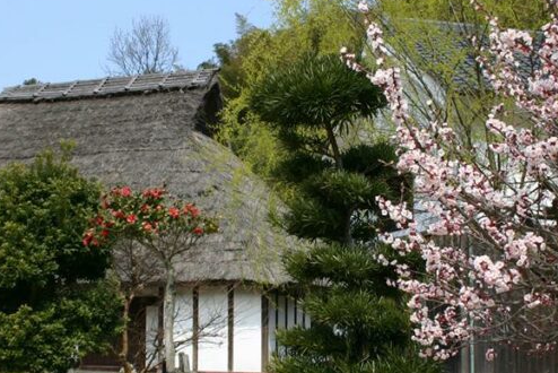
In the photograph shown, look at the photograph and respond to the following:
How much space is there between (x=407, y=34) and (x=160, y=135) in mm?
13866

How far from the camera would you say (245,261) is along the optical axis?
1788 cm

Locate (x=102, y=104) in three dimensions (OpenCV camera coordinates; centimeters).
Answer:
(-513, -237, 2612)

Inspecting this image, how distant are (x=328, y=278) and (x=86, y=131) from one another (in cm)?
1953

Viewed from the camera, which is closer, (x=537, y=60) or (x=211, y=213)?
(x=537, y=60)

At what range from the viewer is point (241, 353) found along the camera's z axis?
61.2 ft

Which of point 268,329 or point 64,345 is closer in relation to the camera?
point 64,345

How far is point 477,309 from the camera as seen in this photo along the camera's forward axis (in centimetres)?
607

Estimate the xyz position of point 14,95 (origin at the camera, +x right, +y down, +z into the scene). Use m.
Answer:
(-8.18, -2.80, 27.84)

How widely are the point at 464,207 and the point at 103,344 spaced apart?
295 inches

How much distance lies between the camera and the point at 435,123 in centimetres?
644

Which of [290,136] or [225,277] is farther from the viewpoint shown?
[225,277]

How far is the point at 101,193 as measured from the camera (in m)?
12.3

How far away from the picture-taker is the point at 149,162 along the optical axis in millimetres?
22287

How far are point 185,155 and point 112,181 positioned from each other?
1917 mm

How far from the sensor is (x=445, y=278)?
20.8 feet

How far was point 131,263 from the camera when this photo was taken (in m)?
11.3

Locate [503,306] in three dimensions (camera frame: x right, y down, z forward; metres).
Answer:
(1.50, 0.81, 5.93)

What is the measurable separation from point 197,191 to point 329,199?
14.2m

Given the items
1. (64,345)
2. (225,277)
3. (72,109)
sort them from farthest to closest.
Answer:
(72,109) → (225,277) → (64,345)

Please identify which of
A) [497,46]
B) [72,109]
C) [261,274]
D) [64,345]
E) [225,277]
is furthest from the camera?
[72,109]

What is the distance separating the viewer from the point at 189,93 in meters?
25.0

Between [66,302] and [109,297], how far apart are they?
0.66m
